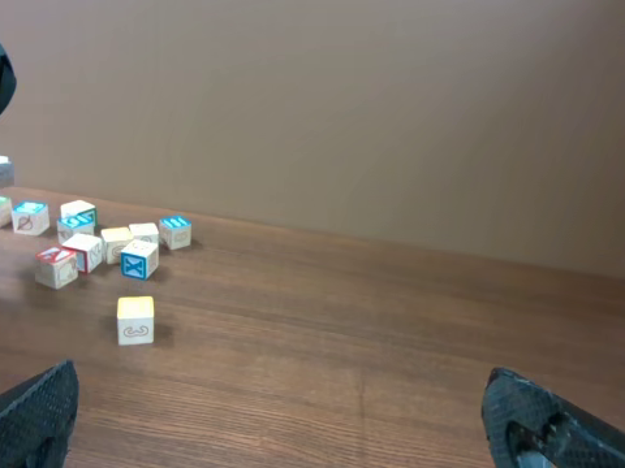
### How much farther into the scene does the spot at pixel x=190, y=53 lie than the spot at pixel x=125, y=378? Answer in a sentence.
Measured from the camera, the spot at pixel x=190, y=53 sits behind the spot at pixel x=125, y=378 by 0.218 m.

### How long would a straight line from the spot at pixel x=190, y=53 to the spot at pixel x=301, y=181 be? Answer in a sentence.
A straight line from the spot at pixel x=190, y=53 to the spot at pixel x=301, y=181 would be 0.227 m long.

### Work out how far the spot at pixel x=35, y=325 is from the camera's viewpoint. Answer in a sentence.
The spot at pixel x=35, y=325 is at a depth of 0.354 m.

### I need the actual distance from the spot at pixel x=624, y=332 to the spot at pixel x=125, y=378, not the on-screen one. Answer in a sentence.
The Euclidean distance from the spot at pixel x=624, y=332 to the spot at pixel x=125, y=378 measures 0.564 m.

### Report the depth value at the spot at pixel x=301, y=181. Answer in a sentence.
In camera coordinates, the spot at pixel x=301, y=181 has a depth of 0.616 m.

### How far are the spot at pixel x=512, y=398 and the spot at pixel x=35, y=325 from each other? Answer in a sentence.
The estimated distance from the spot at pixel x=35, y=325 to the spot at pixel x=512, y=398 is 0.393 m.

